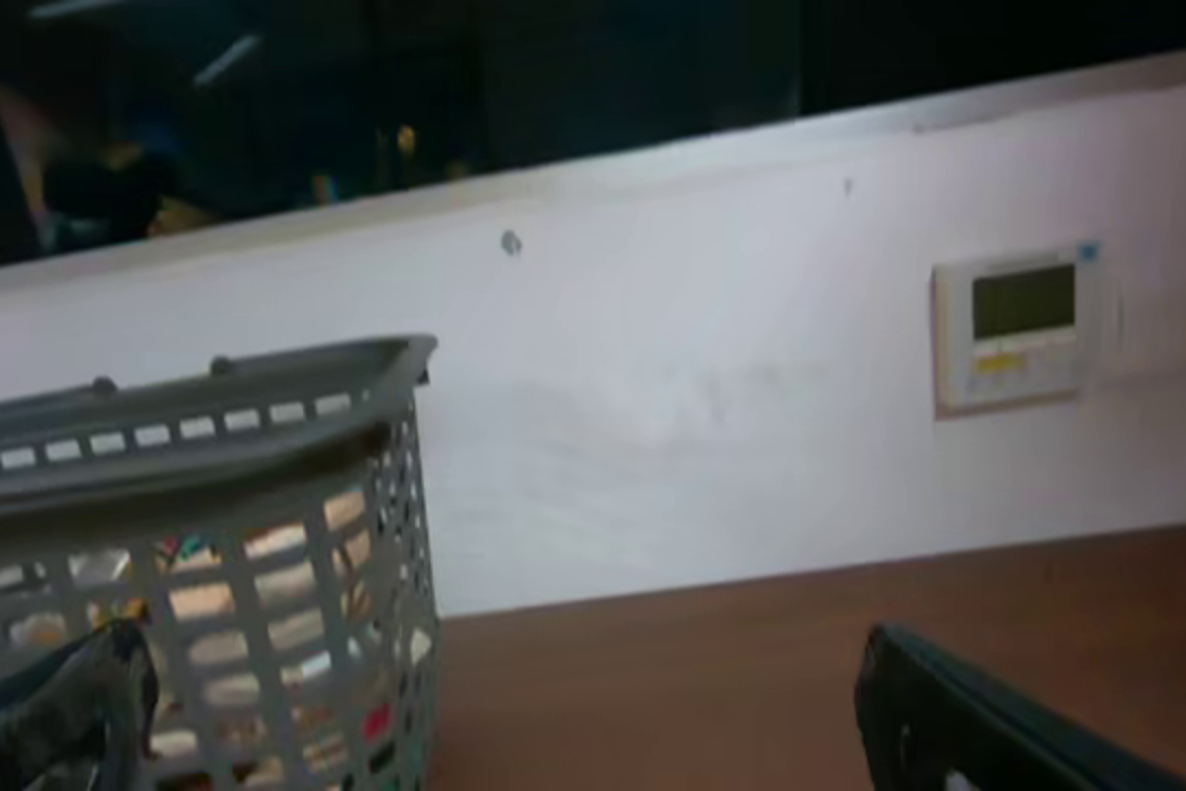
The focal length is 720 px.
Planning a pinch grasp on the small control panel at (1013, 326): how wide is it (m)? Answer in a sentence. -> The small control panel at (1013, 326) measures 0.128 m across.
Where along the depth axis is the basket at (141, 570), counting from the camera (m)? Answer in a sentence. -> The distance from the camera to the basket at (141, 570) is 0.286 m.
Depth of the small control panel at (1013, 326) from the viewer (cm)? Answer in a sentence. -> In this image, the depth of the small control panel at (1013, 326) is roughly 57.5 cm.
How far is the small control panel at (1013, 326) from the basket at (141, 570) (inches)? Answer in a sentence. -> The segment joining the small control panel at (1013, 326) and the basket at (141, 570) has a length of 25.3 in.
